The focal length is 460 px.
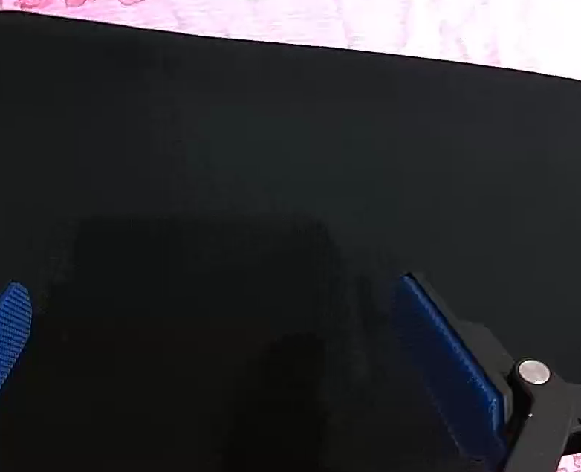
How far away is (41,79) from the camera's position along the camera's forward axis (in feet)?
0.541

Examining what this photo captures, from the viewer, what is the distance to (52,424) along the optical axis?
0.123 m

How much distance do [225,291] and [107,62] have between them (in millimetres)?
110

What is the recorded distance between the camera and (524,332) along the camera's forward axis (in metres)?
0.154

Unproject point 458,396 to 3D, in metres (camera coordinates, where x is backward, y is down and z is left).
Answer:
(-0.087, 0.034, -0.035)

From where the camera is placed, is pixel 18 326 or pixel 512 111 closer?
pixel 18 326

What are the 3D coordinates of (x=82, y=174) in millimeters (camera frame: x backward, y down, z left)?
(-155, -21, 76)

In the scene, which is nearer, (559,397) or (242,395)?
(559,397)

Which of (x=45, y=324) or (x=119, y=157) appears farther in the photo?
(x=119, y=157)

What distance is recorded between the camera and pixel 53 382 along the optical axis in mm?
128

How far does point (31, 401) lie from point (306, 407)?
0.086 metres

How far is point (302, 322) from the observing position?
0.148 m

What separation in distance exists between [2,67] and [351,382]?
0.621 ft

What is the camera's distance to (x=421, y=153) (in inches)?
7.07

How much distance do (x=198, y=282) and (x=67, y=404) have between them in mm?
59

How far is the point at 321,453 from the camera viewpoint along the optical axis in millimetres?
131

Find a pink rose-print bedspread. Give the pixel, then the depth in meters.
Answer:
[358, 13], 0.236 meters

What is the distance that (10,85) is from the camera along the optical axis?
0.161m
